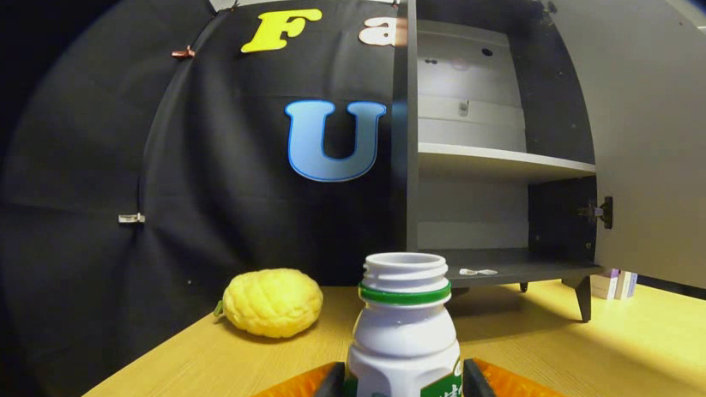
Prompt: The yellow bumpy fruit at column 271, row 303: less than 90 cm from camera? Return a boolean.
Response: True

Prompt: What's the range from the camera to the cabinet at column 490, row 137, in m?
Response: It's roughly 0.640 m from the lens.

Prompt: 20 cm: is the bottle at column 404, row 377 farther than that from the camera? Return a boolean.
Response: False

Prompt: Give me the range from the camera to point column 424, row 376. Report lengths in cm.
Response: 8.4 cm.

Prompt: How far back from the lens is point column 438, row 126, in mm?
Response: 649 mm or so.

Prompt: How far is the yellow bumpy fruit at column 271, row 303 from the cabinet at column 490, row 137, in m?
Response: My estimate is 0.663 m.

